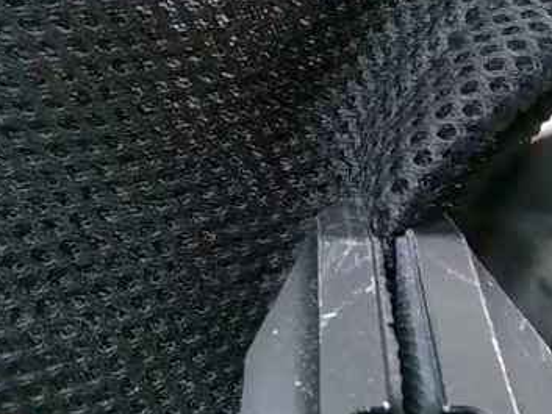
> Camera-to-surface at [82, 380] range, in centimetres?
8.3 cm
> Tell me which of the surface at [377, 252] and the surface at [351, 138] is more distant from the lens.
The surface at [351, 138]
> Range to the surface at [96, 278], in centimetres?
8.6 cm
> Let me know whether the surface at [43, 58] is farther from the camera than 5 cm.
Yes
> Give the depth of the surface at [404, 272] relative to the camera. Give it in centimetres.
7.2 cm
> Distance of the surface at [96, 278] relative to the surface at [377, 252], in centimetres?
3.9 cm
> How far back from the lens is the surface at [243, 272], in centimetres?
9.5 cm
